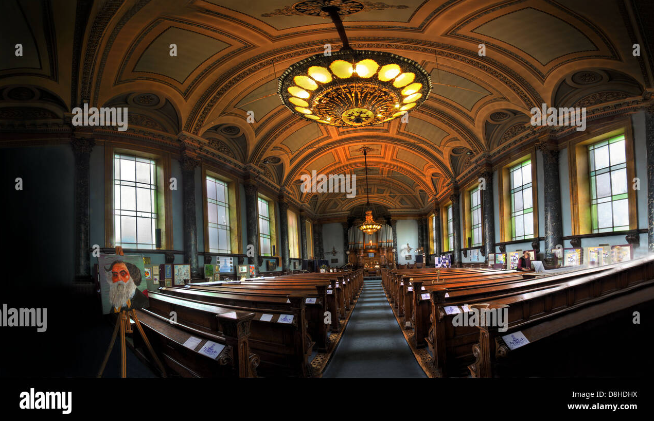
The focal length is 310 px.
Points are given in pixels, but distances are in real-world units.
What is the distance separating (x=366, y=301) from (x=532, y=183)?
6.34 metres

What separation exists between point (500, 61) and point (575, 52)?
1.97 m

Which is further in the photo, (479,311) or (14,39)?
(14,39)

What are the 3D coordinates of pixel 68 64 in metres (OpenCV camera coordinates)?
(-5.05, -2.85, 5.98)

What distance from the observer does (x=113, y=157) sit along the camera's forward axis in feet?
24.8

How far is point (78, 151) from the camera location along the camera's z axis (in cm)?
673

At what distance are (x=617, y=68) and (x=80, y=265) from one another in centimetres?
1088

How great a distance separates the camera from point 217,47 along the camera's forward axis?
7429 millimetres

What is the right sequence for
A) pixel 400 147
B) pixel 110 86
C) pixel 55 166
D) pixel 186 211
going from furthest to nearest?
pixel 400 147 > pixel 186 211 > pixel 110 86 > pixel 55 166

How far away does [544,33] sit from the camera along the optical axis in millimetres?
6153

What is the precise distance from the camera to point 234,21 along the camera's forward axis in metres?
6.72

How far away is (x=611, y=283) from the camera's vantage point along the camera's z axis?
11.9 feet

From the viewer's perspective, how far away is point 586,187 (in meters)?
8.15

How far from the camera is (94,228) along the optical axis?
23.1 ft

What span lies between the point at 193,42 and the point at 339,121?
4034 mm

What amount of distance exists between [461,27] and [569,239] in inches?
244

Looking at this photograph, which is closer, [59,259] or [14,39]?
[14,39]

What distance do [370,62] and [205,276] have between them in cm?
764

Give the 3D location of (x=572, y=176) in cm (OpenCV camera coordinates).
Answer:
(667, -93, 827)

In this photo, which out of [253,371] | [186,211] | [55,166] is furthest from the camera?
[186,211]

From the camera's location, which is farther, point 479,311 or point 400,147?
point 400,147

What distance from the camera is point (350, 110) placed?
5.66m

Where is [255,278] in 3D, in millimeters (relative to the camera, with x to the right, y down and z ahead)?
(-2387, 2290, 10304)
